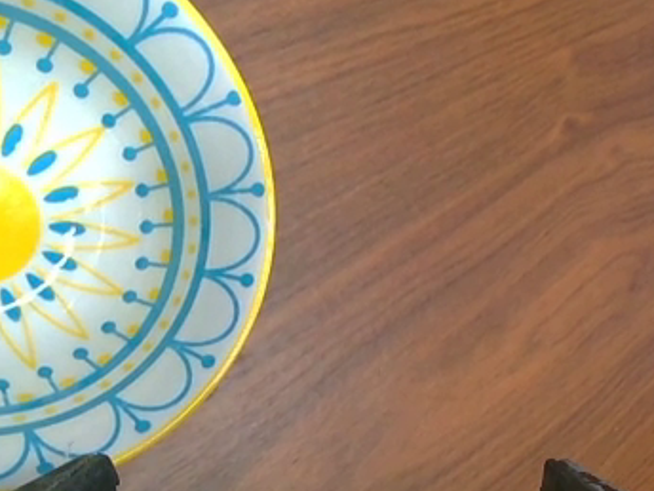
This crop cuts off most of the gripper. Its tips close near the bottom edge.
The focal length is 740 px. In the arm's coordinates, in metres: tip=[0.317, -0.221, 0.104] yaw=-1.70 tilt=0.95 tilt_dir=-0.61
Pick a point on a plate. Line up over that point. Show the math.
Plate: at (10, 212)
Spot straight below the gripper: (171, 421)
Gap right in the image ≈ -0.046 m
Gap up in the image ≈ 0.058 m
Image right, in the arm's axes = (cos(yaw), sin(yaw)) = (cos(-1.70), sin(-1.70)) = (-0.129, -0.992)
Image up, in the arm's axes = (-sin(yaw), cos(yaw)) = (0.992, -0.129)
Move = gap right × image right + gap up × image up = -0.046 × (-0.129, -0.992) + 0.058 × (0.992, -0.129) = (0.063, 0.038) m
New position = tip + move = (0.317, -0.221) + (0.063, 0.038) = (0.380, -0.183) m
Distance to move = √(0.063² + 0.038²) = 0.074 m
Lined up before the move (within 0.02 m)? 0.074 ≥ 0.02, so no
